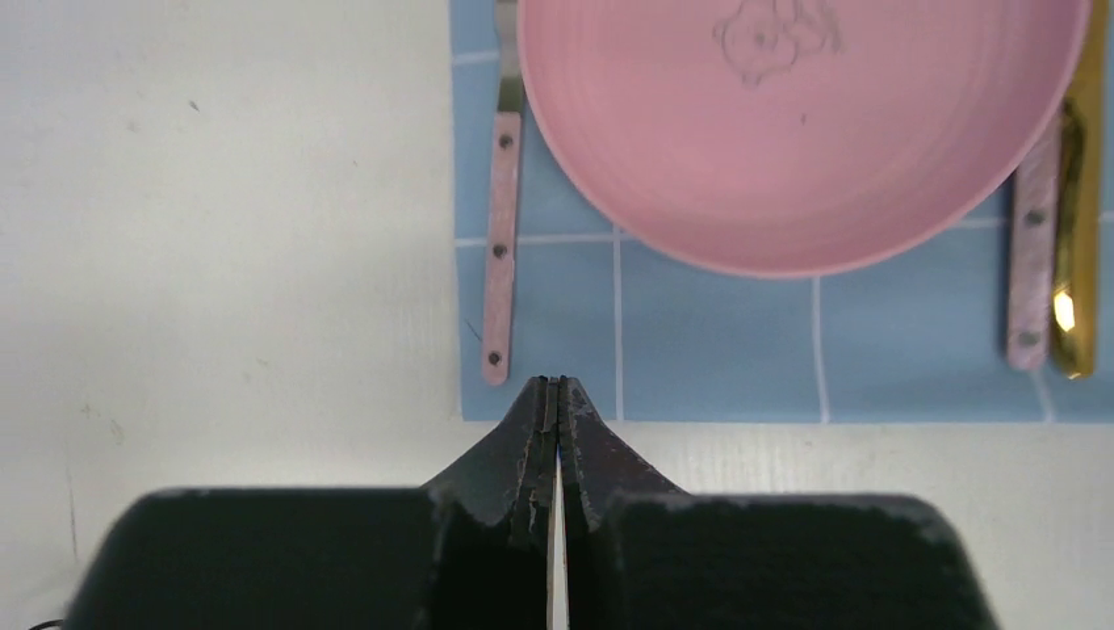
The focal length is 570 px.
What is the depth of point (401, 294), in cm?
25.9
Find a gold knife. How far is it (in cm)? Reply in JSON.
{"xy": [1080, 118], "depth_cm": 21.4}
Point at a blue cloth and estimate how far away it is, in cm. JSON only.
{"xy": [690, 344], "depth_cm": 24.1}
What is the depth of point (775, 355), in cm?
23.6
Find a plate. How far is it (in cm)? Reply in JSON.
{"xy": [783, 134], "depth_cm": 22.9}
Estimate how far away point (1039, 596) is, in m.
0.228
